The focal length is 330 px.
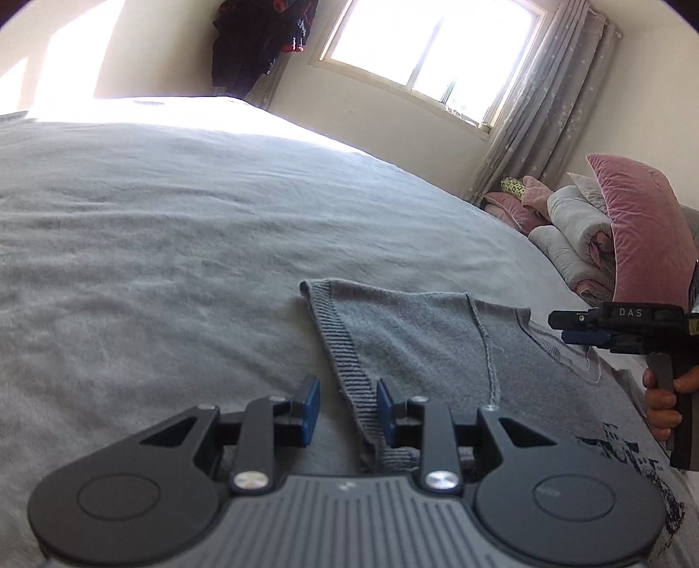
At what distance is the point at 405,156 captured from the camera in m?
2.135

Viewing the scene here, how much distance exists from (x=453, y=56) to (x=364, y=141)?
3.388ft

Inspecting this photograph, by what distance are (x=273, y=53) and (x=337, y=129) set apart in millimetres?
734

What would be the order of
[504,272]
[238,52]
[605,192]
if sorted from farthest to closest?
1. [238,52]
2. [605,192]
3. [504,272]

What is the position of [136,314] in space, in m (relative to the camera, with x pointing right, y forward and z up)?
(-0.108, 0.142, -0.003)

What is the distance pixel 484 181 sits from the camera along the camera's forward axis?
2.002 metres

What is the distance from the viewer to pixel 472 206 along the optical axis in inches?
48.74

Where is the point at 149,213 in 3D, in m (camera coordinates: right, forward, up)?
(-0.159, 0.222, 0.077)

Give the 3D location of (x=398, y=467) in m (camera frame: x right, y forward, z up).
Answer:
(0.022, 0.128, -0.068)

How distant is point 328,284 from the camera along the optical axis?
0.226m

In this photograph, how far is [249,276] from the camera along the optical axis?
0.212 meters

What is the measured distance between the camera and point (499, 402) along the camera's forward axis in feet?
0.646

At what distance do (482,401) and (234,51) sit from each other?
2173mm

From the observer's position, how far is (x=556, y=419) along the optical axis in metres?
0.218

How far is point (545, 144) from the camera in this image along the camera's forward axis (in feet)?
6.017

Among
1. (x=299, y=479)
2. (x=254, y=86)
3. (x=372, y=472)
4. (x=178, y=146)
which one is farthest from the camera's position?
(x=254, y=86)

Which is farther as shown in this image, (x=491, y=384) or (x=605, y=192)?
(x=605, y=192)

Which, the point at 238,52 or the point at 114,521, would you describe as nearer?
the point at 114,521

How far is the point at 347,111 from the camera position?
202.3cm

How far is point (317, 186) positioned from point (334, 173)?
0.563ft

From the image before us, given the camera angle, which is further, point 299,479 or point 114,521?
point 299,479

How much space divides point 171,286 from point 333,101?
2.334 meters

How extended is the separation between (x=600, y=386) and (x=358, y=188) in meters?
0.519
